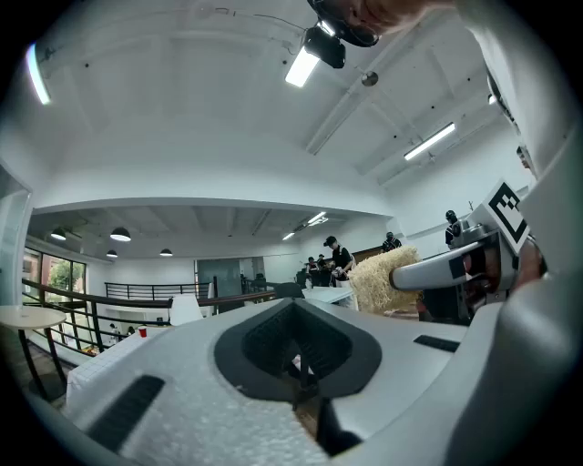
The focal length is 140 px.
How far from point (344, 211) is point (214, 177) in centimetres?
230.9

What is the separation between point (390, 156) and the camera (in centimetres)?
262.4

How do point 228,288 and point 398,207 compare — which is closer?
point 398,207

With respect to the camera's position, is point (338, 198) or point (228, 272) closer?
point (338, 198)

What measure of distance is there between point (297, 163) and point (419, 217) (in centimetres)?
372.3

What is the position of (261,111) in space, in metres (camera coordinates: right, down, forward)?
(-0.487, -1.979, 1.809)

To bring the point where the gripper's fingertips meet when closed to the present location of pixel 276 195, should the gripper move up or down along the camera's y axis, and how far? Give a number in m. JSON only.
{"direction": "up", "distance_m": 0.572}

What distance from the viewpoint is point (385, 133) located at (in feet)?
7.34

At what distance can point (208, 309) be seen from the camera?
3.77 metres

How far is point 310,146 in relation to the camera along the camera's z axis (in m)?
2.44

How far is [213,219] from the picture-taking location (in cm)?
529.7

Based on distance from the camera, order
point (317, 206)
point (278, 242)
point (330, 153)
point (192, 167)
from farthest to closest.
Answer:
1. point (278, 242)
2. point (330, 153)
3. point (317, 206)
4. point (192, 167)

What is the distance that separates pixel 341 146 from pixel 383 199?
2017 mm

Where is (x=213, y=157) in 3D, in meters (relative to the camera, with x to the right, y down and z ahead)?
(-1.094, -1.040, 1.648)

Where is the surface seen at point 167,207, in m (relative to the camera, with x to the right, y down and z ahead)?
(-4.218, -0.811, 3.705)

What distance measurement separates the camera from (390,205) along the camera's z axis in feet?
12.08

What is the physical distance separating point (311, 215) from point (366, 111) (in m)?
4.37

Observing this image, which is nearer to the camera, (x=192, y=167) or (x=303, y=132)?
(x=192, y=167)

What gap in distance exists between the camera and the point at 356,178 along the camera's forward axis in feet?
10.16

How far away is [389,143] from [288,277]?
6845 millimetres

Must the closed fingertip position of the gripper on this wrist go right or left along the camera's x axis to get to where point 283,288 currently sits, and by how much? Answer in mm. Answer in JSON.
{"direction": "left", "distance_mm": 77}

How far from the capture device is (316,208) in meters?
2.32

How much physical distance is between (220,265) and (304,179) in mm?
6296

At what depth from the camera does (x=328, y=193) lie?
2433 millimetres

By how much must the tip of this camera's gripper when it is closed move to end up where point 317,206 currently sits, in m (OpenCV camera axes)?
(0.412, -0.472, 2.087)

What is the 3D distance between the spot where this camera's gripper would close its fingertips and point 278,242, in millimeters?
7544

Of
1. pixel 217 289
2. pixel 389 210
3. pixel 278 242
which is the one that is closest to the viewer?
pixel 389 210
